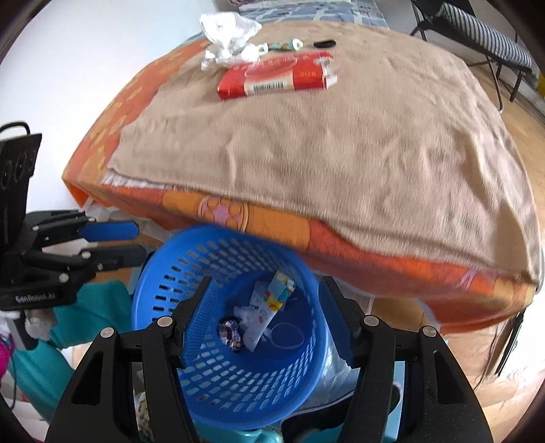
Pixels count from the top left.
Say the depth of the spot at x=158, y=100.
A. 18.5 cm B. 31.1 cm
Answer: B.
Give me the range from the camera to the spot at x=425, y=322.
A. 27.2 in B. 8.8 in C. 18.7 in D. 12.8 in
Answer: D.
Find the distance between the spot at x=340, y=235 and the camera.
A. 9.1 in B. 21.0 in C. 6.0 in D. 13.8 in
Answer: C.
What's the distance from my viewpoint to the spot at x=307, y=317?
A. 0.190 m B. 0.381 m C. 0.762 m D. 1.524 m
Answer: B.
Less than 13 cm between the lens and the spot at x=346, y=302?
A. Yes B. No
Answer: A.
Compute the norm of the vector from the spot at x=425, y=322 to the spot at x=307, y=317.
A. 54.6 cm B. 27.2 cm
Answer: B.
